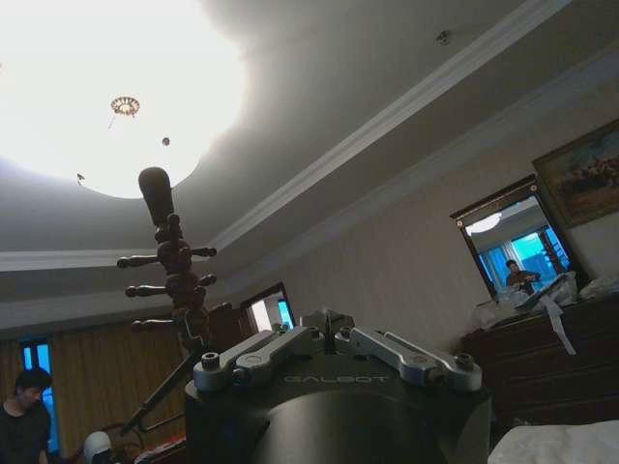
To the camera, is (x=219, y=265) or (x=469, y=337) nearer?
(x=469, y=337)

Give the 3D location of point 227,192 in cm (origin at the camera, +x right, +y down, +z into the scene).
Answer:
(-67.1, -36.0, 330.5)

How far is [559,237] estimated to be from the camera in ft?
9.80

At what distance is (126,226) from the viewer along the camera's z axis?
3242 mm

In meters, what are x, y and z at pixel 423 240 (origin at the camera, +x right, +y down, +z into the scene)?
(1.177, 0.061, 3.763)

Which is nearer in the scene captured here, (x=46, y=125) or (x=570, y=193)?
(x=46, y=125)

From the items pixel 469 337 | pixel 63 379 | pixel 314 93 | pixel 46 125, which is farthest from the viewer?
pixel 63 379

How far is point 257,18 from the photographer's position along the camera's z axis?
173.3 cm

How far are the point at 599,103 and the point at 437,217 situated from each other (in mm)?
1500

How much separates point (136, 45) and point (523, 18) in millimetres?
2219

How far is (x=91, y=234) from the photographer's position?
3163mm

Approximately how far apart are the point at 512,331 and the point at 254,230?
8.266ft

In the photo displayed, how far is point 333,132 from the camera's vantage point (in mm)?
2936

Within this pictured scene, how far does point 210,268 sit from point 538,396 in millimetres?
3614

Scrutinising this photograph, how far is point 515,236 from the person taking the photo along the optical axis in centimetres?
319.7

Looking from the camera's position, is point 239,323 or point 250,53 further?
point 239,323

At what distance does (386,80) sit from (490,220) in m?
1.63

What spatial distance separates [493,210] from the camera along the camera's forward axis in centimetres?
330.2

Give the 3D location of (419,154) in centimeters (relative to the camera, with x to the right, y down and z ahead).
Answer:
(107.4, -75.0, 354.6)

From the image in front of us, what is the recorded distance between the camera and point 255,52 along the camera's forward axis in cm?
191.7

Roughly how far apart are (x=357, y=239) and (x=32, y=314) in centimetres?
342.5

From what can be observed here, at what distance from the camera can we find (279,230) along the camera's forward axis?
14.012 ft

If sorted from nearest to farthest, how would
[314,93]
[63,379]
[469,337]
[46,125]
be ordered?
[46,125] → [314,93] → [469,337] → [63,379]
